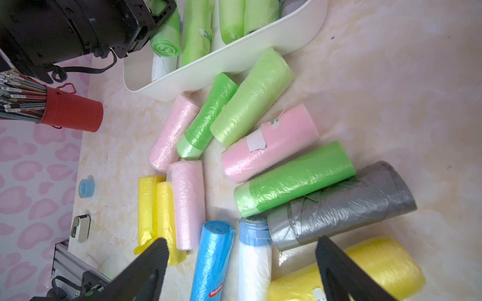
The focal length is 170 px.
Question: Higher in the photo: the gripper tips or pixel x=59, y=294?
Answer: The gripper tips are higher in the photo.

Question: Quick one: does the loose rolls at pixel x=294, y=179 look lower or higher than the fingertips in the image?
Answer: The loose rolls at pixel x=294, y=179 is higher in the image.

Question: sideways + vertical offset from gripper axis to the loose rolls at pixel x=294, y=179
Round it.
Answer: To center the loose rolls at pixel x=294, y=179 on the tool axis, the gripper moves 7cm to the right and 3cm down.

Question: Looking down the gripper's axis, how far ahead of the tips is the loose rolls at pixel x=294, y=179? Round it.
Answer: Roughly 11cm.

